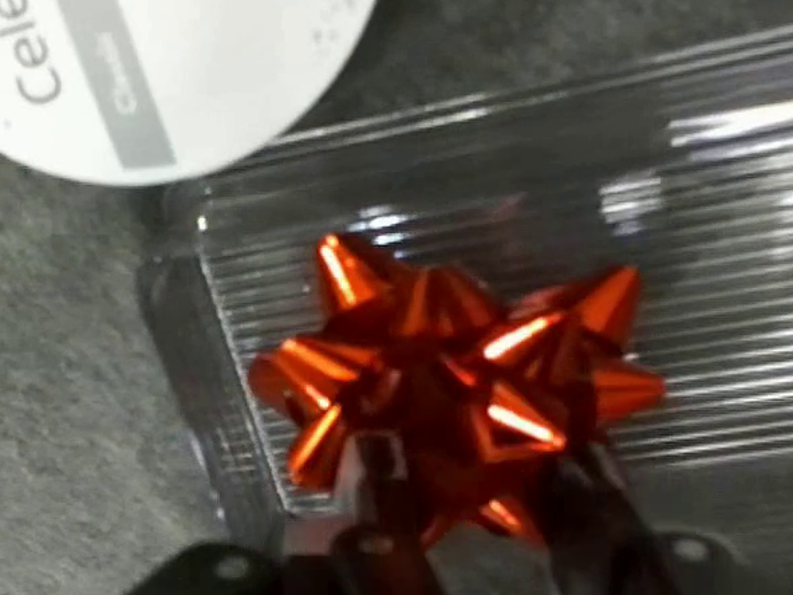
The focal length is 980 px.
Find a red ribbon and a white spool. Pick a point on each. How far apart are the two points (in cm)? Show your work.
Red ribbon: pixel (453, 363), depth ≈ 15.5 cm
White spool: pixel (105, 60), depth ≈ 14.3 cm
Difference across the image ≈ 6.8 cm
Depth difference = 15.5 − 14.3 = 1.2 cm
Distance = √(difference across the image² + depth difference²) = √(6.8² + 1.2²) = 6.9 cm
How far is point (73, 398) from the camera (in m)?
0.205
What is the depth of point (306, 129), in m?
0.163
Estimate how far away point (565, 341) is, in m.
0.152
